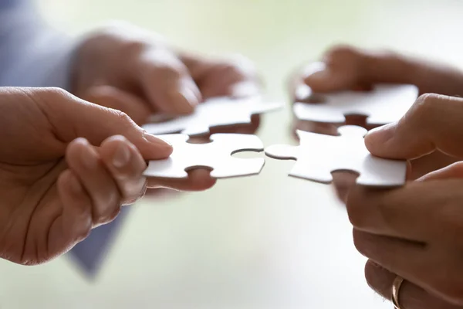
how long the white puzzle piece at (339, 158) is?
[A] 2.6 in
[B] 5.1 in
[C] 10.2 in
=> [A]
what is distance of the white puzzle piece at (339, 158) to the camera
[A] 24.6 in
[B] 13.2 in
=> [B]
